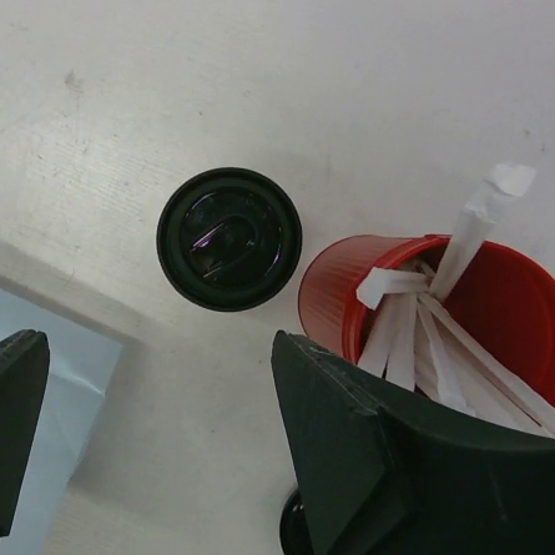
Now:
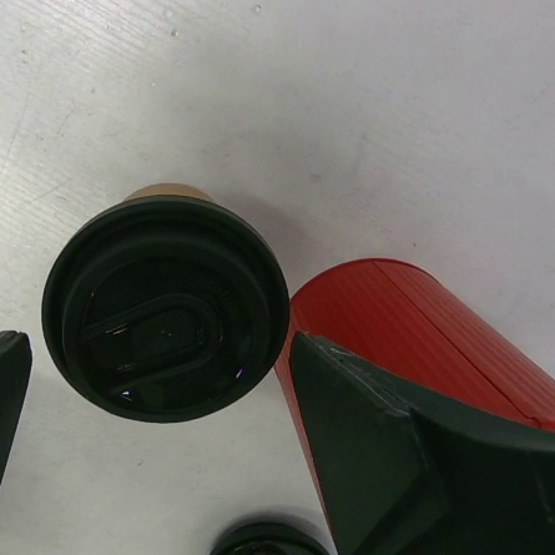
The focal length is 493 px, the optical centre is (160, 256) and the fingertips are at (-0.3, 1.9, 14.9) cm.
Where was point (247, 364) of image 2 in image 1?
[273, 265]
